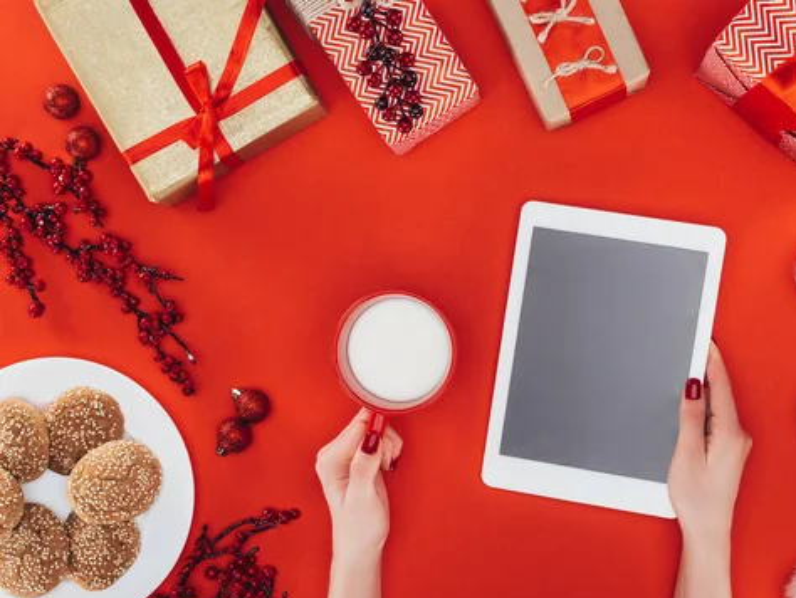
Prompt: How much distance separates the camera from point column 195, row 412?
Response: 962 mm

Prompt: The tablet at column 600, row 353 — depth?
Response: 951 mm

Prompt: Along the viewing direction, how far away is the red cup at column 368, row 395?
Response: 896 mm

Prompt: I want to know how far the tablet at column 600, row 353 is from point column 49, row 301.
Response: 467 mm

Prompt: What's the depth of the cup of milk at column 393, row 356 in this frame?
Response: 902 mm

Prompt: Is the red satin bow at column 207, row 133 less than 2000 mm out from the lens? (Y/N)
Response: Y

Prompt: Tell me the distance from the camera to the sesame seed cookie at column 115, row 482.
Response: 868 mm

